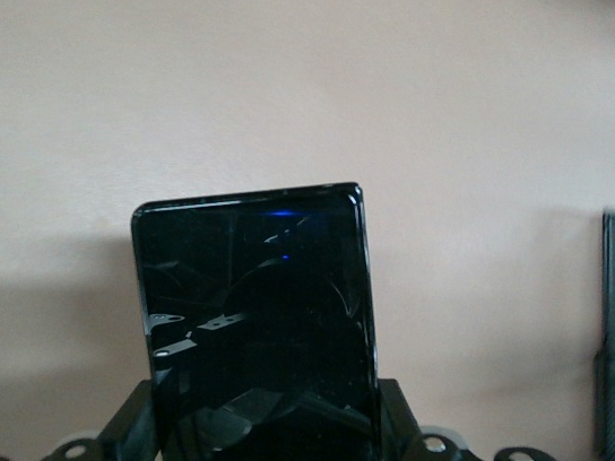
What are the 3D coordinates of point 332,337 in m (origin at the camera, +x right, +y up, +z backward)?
(0.008, -0.033, -0.134)

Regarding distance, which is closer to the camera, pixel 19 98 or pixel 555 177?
pixel 19 98

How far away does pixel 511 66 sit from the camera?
366mm

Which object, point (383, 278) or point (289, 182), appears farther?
point (383, 278)

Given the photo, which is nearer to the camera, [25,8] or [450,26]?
[25,8]

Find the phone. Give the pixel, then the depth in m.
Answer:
(256, 292), 0.133 m

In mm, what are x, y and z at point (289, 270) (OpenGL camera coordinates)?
(-5, -12, -132)

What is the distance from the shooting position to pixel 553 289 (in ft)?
1.24

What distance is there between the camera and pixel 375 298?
0.29 m

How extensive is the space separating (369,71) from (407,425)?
24.0cm

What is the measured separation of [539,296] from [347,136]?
0.725ft

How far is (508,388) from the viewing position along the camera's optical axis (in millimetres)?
347

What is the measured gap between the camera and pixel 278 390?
0.14 metres

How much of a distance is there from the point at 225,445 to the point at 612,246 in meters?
0.42

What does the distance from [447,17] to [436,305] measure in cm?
21.8

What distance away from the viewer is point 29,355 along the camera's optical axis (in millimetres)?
202

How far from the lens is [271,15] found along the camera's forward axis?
0.872 ft

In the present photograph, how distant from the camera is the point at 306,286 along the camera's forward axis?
13.3 cm
